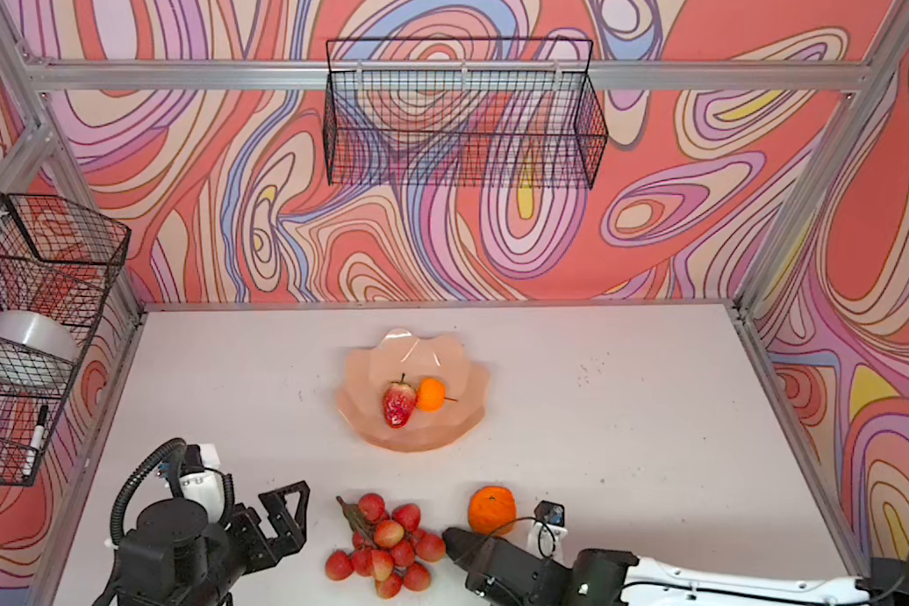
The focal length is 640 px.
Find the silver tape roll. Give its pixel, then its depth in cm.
(27, 346), 71.6 cm
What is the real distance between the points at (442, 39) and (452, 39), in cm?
1.4
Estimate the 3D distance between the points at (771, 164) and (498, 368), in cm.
56.3
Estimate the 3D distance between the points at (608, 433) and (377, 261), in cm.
51.5
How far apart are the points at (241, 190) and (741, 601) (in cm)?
94.1
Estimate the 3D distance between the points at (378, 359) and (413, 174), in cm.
32.0
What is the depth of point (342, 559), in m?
0.88
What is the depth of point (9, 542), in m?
0.90
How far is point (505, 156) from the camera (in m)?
1.05
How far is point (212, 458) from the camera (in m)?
0.66
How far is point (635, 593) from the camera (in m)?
0.55
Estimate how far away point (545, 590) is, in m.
0.62
